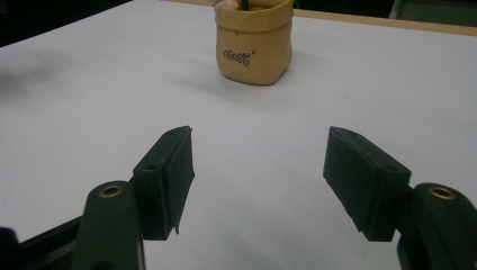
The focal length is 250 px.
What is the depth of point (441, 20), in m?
1.298
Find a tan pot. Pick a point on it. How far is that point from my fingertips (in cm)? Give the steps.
Where the fingertips would meet: pixel (257, 149), depth ≈ 11.2 cm
Tan pot: pixel (253, 30), depth ≈ 22.4 cm
Forward = object depth − fingertip depth = 22.4 − 11.2 = 11.2 cm
Right of the fingertips ≈ 0.6 cm
Down from the fingertips ≈ -10.2 cm
Total distance = √(forward² + right² + down²) = √(11.2² + 0.6² + (-10.2)²) = 15.2 cm
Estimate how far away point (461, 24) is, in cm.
125.9
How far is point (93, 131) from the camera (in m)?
0.241
